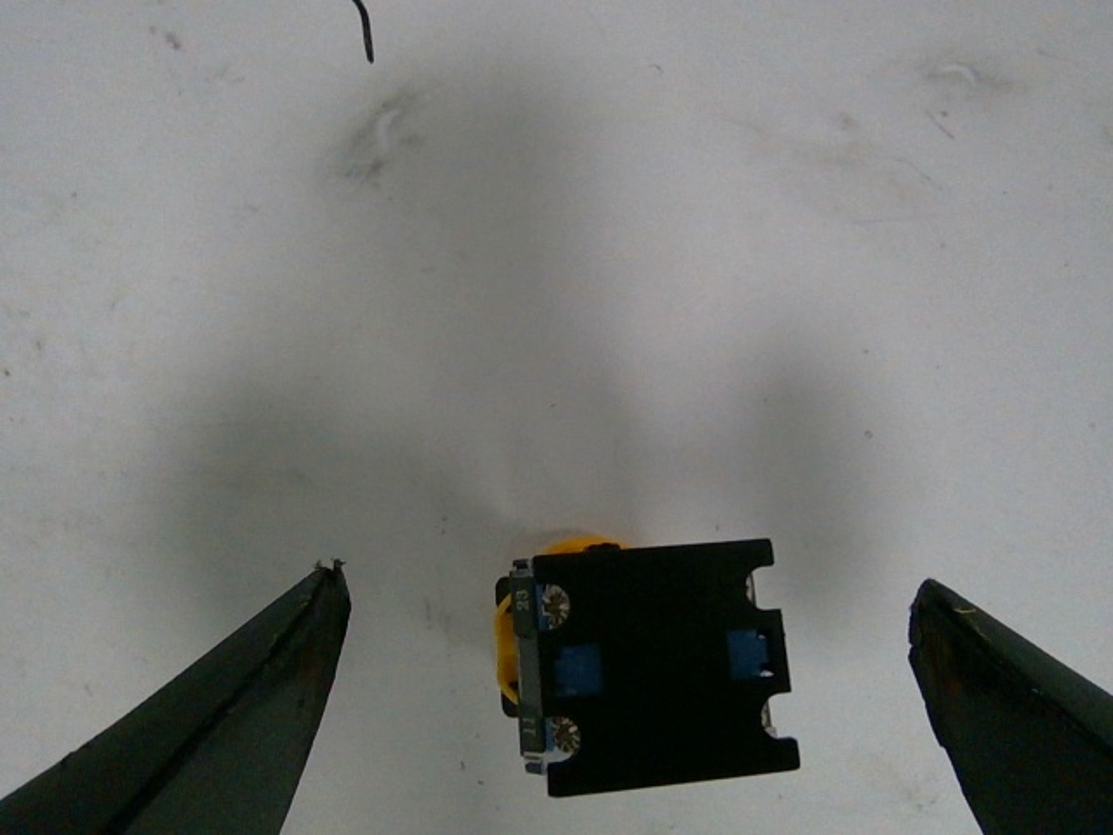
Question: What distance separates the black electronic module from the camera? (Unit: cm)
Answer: 8.9

